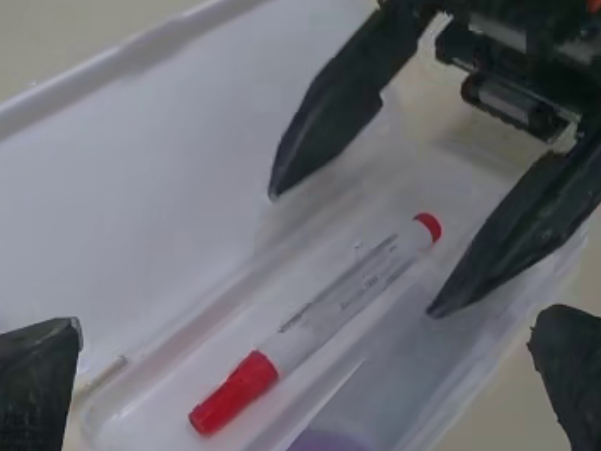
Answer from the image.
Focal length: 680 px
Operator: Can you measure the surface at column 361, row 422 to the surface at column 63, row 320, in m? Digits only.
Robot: 0.137
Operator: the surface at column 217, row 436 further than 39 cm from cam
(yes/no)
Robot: no
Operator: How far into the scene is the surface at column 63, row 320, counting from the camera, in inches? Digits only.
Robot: 3.8
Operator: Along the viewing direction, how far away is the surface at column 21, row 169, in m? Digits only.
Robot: 0.196
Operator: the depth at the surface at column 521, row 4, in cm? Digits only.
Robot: 17.3
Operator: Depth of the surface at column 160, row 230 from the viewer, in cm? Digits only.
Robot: 22.5
